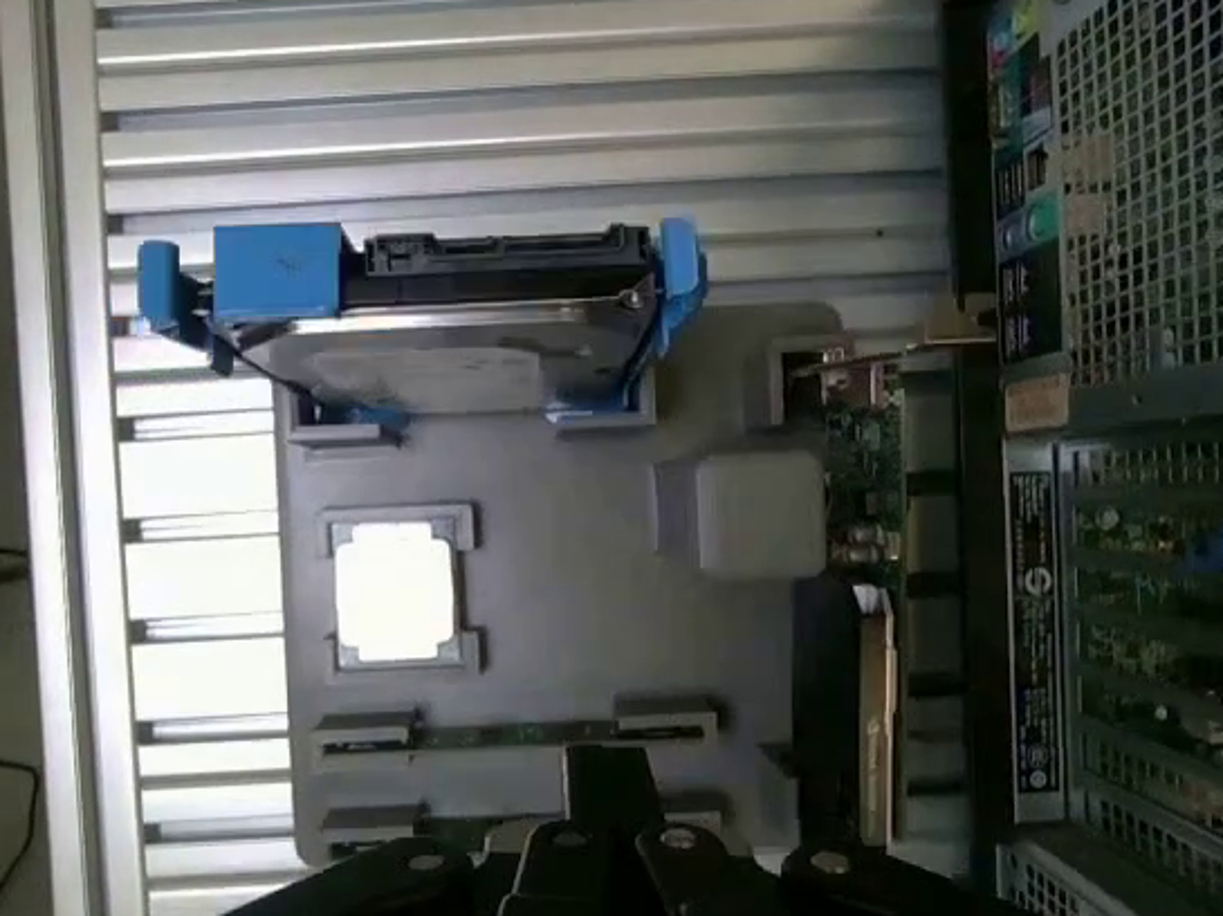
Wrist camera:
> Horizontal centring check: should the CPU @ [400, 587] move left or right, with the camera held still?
right
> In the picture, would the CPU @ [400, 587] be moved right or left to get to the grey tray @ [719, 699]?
right
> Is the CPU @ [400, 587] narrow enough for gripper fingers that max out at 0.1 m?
yes
